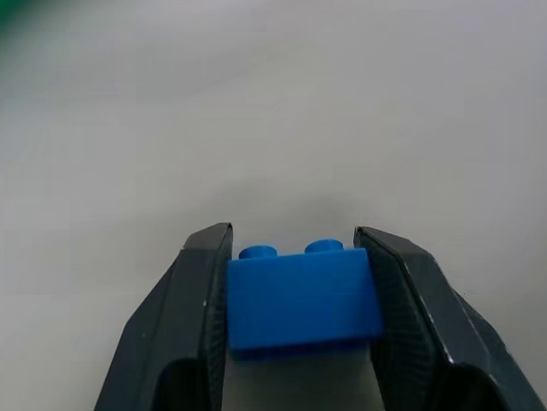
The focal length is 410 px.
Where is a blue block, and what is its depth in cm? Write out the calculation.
Location: (292, 304)
Endpoints: (227, 304), (376, 291)
Size in the image = √((376 - 227)² + (304 - 291)²) = 150 px
Actual size ≈ 3.2 cm
Distance from the camera = focal length × actual size / size in the image = 410 × 3.2 / 150 = 8.7 cm
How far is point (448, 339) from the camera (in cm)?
6.1
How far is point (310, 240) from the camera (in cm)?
10.9
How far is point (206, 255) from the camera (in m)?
0.084
